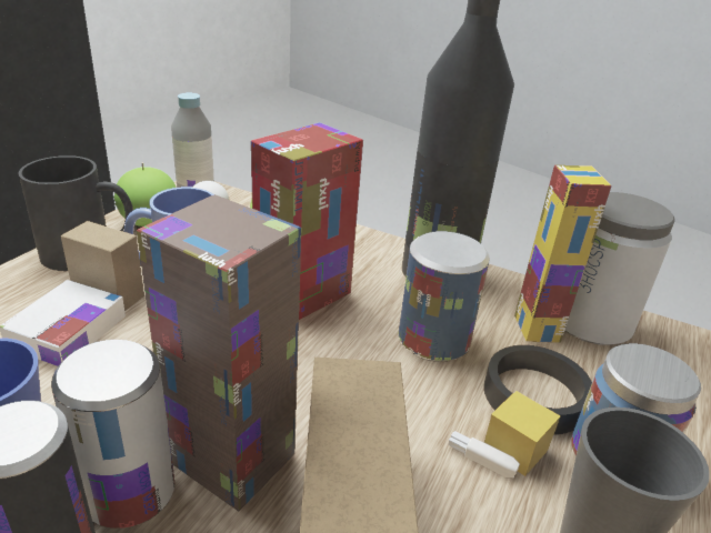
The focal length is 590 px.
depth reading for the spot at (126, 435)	36.4 centimeters.
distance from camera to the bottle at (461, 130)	59.8 centimeters.
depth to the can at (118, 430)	35.9 centimeters.
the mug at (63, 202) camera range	63.4 centimeters.
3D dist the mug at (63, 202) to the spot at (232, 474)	38.8 centimeters.
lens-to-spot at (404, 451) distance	37.9 centimeters.
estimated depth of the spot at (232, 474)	41.1 centimeters.
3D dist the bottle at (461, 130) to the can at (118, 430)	42.0 centimeters.
